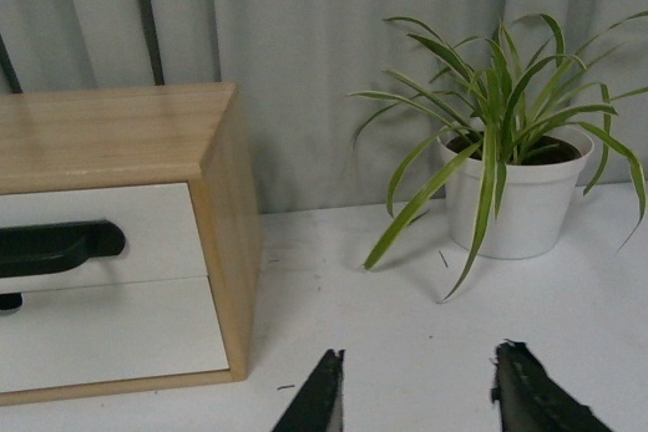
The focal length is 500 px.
The drawer at x=110, y=333 sits 375 mm from the gripper's fingertips.
